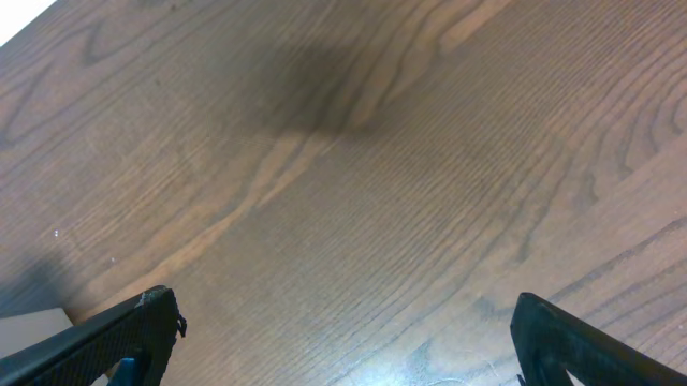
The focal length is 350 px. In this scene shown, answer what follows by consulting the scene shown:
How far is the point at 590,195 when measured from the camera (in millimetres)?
285

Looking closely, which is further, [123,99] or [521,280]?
[123,99]

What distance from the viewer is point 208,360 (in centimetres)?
30.9

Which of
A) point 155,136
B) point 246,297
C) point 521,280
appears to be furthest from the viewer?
point 155,136

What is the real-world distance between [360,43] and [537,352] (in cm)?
31.1

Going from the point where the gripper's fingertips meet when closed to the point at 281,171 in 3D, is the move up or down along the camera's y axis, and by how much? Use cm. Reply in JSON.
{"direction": "up", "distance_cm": 5.4}

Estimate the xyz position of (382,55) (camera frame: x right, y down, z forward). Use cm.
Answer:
(4.0, -12.9, 32.9)

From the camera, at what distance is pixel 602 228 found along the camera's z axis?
0.918 feet

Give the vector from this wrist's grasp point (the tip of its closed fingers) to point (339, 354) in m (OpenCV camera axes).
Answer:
(0.000, 0.103, 0.200)

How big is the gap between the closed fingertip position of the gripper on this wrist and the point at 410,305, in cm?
21.5

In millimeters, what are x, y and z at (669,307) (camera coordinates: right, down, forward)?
(253, 89, 266)

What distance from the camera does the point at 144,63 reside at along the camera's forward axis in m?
0.366

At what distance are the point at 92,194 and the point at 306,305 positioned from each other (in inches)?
9.72

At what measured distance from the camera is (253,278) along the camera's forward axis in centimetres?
31.5

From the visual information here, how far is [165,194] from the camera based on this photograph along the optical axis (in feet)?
1.115

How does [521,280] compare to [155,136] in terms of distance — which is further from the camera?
[155,136]

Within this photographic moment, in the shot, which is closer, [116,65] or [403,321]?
[403,321]

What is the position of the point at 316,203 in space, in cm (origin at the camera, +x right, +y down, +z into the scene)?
(-2.2, 1.1, 31.7)

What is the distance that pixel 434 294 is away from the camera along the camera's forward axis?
0.291 meters

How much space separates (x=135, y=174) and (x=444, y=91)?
1.020 ft

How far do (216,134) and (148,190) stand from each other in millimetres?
87

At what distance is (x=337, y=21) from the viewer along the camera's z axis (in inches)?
13.44

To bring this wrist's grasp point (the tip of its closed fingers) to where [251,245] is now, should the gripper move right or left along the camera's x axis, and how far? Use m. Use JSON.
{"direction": "left", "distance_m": 0.081}

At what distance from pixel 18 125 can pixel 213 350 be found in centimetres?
32.7

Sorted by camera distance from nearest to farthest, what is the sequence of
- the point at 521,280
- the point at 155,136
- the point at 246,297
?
the point at 521,280 < the point at 246,297 < the point at 155,136

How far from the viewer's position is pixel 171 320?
3.83 inches

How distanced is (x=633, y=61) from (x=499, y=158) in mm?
141
